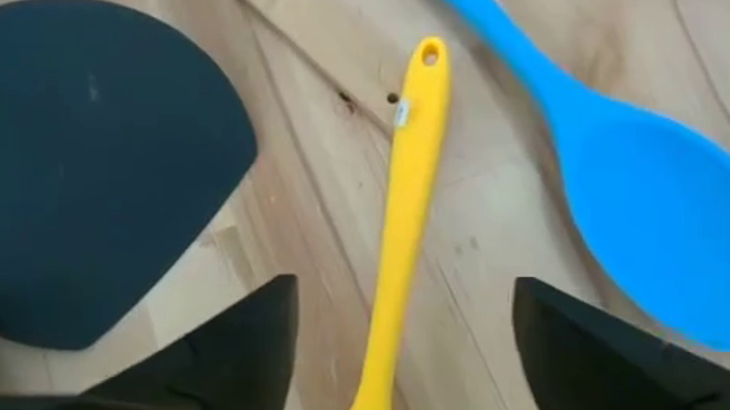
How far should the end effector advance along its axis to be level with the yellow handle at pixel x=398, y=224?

Estimated 6.5 cm.

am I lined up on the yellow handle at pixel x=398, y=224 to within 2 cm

Yep

